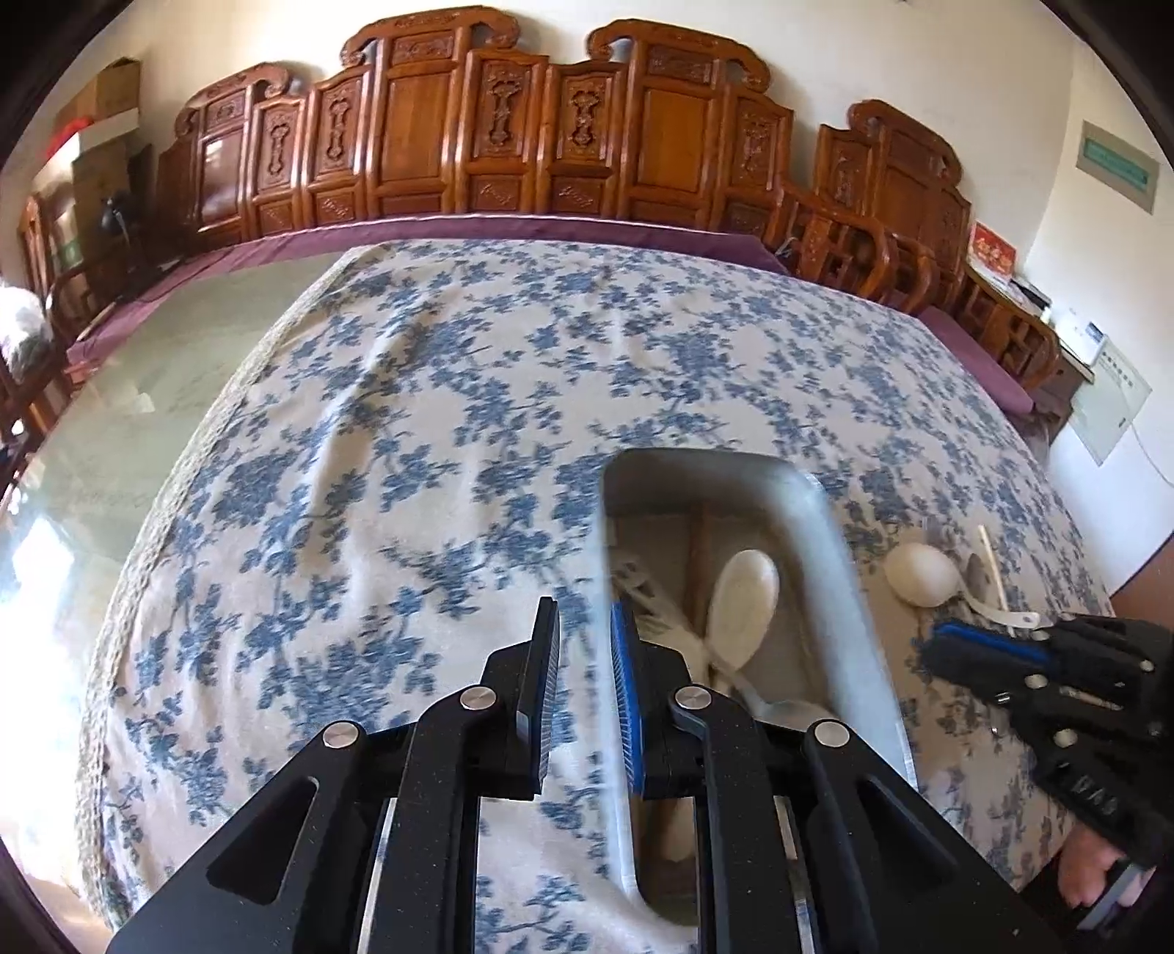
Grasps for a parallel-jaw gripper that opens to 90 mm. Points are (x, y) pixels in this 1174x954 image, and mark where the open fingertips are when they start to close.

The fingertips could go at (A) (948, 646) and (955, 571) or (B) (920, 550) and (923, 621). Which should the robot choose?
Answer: B

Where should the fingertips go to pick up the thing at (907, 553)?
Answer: [[899, 538], [938, 616]]

